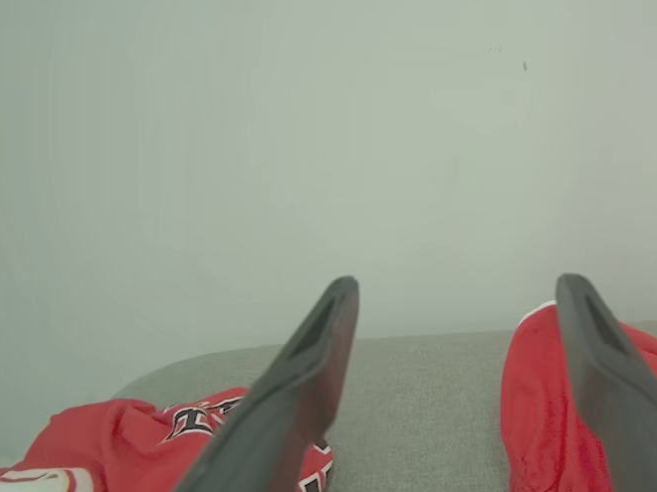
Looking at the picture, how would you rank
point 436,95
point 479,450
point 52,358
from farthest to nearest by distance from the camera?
point 52,358 → point 436,95 → point 479,450

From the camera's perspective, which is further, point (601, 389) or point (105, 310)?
point (105, 310)

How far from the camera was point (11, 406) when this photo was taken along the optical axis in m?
0.768

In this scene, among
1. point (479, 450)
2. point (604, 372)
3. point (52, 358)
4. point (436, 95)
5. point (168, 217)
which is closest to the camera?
point (604, 372)

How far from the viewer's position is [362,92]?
548 millimetres

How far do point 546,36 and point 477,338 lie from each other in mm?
335

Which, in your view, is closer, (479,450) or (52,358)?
(479,450)

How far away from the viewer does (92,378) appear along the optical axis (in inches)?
28.65

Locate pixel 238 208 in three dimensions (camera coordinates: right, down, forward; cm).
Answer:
(-10.1, -4.3, 61.5)

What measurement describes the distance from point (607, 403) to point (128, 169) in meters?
0.629

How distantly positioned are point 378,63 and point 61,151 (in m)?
0.379

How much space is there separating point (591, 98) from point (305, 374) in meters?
0.539

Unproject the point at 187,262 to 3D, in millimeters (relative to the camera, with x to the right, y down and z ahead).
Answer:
(-167, 23, 649)

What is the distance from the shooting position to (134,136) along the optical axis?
61.6 cm

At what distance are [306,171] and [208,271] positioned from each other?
0.593 feet

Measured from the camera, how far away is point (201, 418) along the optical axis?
303 mm

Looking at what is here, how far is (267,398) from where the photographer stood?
0.259 ft

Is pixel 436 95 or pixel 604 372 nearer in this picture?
pixel 604 372

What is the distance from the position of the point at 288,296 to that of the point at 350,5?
13.56 inches

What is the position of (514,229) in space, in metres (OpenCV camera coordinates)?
(0.222, -0.022, 0.550)

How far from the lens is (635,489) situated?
60mm

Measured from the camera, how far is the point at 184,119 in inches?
23.56

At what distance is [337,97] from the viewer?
55.5 cm
